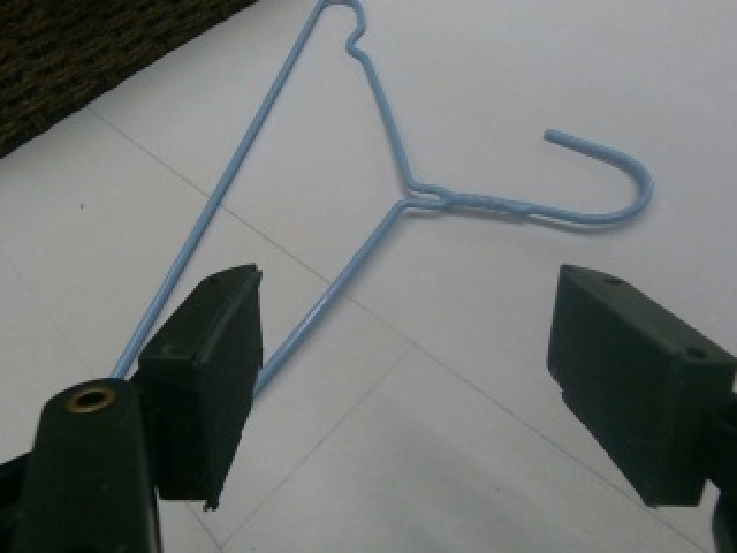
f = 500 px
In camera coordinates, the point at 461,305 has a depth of 191mm.
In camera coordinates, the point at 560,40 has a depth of 284mm.
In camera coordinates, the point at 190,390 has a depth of 68mm.
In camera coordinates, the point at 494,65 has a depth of 279mm.
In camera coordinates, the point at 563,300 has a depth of 99mm.
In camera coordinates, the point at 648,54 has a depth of 264mm.
